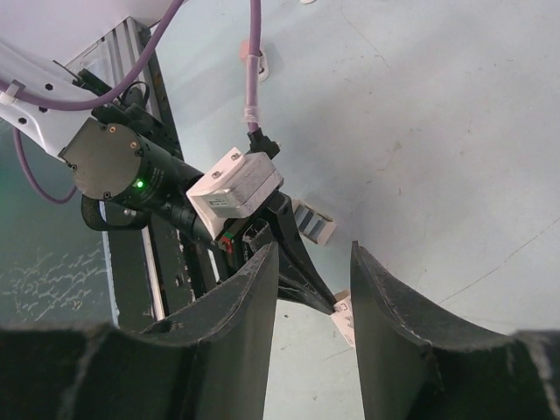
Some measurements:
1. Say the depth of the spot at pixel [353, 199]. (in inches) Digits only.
16.6
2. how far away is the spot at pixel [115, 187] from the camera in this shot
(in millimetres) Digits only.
270
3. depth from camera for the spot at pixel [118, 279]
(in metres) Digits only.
0.542
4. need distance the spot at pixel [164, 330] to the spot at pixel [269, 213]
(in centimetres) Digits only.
23.1
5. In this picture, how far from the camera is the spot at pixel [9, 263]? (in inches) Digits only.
26.5
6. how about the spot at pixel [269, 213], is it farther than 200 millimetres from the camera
yes
